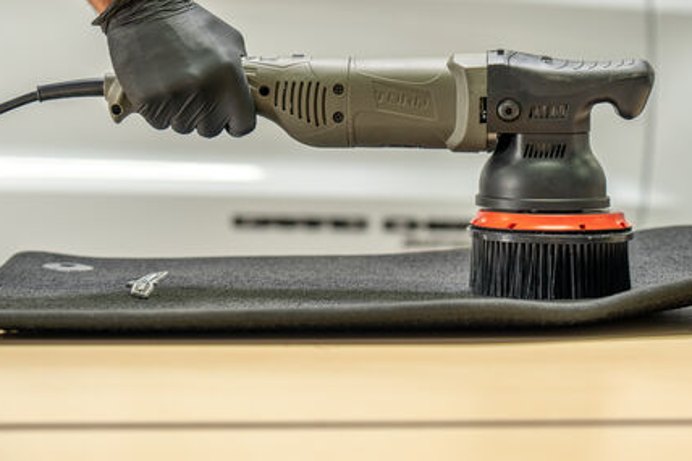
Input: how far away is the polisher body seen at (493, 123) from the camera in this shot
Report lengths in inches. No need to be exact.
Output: 43 in
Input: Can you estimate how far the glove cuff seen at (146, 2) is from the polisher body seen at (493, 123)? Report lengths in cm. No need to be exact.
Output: 30 cm
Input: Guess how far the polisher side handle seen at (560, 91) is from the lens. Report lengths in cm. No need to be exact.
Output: 109 cm
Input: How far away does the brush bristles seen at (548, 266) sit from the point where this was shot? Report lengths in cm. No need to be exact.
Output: 107 cm
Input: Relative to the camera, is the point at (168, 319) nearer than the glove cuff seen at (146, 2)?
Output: yes
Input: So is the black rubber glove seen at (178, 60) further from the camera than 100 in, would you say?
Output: no
